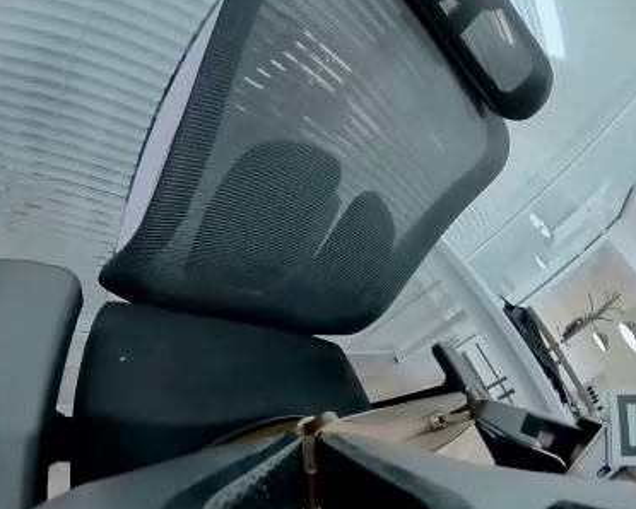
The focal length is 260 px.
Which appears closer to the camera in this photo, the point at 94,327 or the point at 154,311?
the point at 94,327

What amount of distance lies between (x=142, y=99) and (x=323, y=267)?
38.7cm

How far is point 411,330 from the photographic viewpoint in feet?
4.70

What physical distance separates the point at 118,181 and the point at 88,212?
90 mm

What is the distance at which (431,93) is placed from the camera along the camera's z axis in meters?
0.34

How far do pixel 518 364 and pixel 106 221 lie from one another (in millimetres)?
912

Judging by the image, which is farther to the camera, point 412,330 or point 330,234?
point 412,330

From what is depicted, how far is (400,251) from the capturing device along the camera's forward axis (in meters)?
0.45

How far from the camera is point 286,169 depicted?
303 mm

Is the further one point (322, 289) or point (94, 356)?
point (322, 289)

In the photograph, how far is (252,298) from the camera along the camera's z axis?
1.281 ft

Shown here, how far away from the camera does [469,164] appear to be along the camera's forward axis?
436 mm

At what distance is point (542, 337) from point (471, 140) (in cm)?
86.8

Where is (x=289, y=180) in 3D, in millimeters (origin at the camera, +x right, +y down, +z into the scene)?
(-33, -89, 310)

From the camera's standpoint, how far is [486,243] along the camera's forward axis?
993 mm

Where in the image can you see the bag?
[313,441]

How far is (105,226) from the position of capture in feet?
1.41

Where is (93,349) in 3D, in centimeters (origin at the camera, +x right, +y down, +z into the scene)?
(-27.5, 10.3, 23.8)
